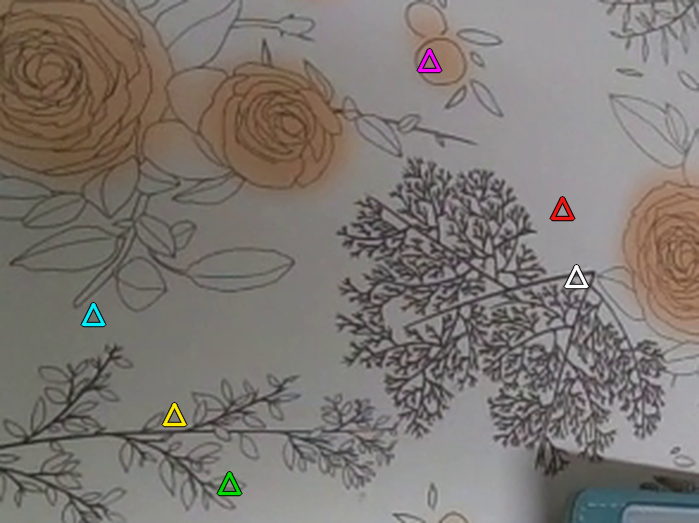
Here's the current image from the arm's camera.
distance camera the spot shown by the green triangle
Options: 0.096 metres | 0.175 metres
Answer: 0.175 metres
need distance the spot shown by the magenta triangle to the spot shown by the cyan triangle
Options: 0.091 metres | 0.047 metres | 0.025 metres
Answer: 0.091 metres
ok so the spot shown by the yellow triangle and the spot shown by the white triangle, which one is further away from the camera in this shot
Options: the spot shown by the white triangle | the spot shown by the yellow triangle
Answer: the spot shown by the white triangle
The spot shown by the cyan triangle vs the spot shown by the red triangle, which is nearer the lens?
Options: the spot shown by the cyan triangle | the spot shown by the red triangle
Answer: the spot shown by the cyan triangle
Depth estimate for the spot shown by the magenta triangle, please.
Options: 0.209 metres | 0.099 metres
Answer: 0.209 metres
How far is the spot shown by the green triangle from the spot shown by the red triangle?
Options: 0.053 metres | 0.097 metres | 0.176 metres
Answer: 0.097 metres
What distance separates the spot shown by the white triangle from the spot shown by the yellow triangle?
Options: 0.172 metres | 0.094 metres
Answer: 0.094 metres
